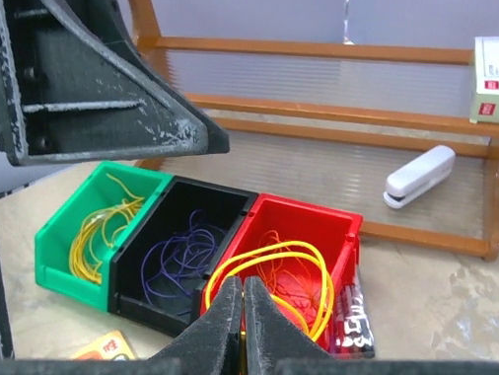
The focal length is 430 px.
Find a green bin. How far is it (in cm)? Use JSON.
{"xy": [99, 193], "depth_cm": 58.4}
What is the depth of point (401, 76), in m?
0.497
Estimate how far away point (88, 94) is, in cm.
19.2
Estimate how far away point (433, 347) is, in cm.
44.8
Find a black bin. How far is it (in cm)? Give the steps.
Pixel: (220, 203)
Opposite edges: (138, 322), (206, 183)
Apparent size = sqrt((206 - 138)^2 + (322 - 183)^2) = 155 px
True size: about 18.1 cm
Depth = focal length * true size / apparent size = 430 * 18.1 / 155 = 50.2 cm
